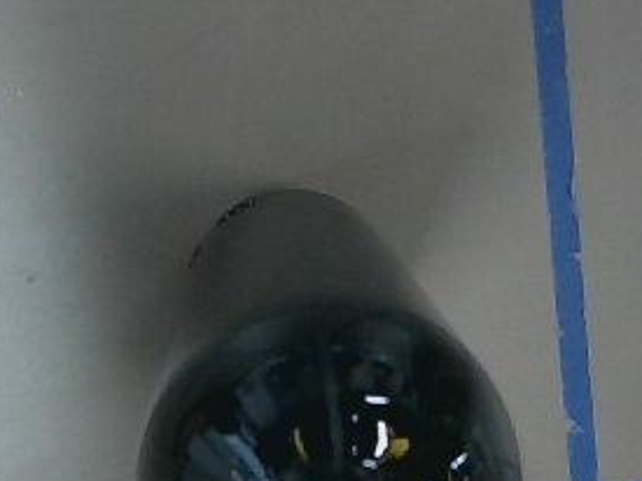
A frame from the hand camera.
Question: Report the depth value at the surface at 115,435. Report lengths in millimeters. Answer in JSON.
Answer: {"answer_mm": 357}

Question: Would the surface at 463,73 be farther from the viewpoint than the surface at 472,461? Answer in JSON.
Answer: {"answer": true}

Question: Depth-wise, how much farther is the surface at 386,10 than the surface at 379,344? Report lengths in millimeters. Answer in JSON.
Answer: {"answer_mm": 143}

Question: What's the z-distance of the surface at 57,402 from the camera? Report lengths in millimeters. Answer in JSON.
Answer: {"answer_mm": 352}

Question: From where this photo was taken, how far away is the surface at 290,103? Report lengths in millimeters. Answer in JSON.
Answer: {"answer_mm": 340}

